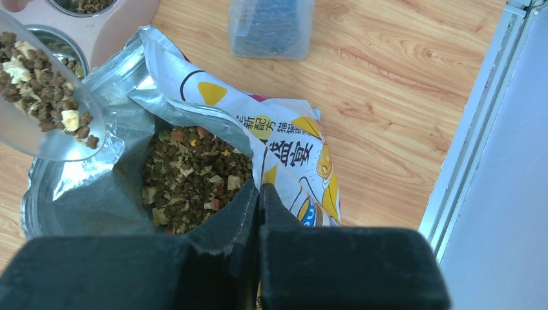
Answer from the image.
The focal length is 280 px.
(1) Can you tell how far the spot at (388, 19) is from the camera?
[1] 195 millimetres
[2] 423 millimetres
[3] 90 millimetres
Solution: 2
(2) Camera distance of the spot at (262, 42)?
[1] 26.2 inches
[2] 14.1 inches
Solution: 2
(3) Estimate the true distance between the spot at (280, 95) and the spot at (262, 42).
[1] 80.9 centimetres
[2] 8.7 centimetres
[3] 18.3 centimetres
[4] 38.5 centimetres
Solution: 2
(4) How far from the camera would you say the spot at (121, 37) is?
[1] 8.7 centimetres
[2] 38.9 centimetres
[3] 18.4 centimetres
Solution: 2
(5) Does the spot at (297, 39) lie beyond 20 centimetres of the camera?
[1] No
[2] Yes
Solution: 2
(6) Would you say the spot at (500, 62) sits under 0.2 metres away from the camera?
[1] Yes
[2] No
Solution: 2
